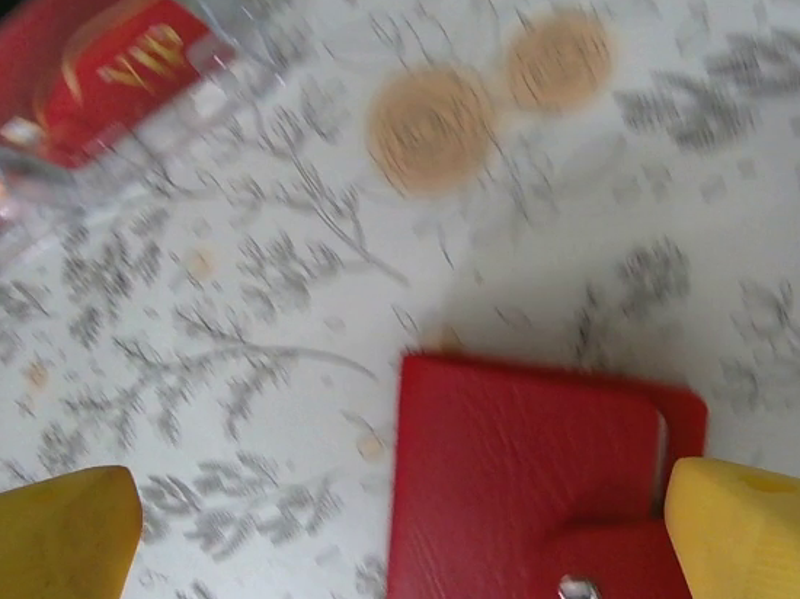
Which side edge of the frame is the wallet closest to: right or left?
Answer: Right.
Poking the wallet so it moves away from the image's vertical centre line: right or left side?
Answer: Left.
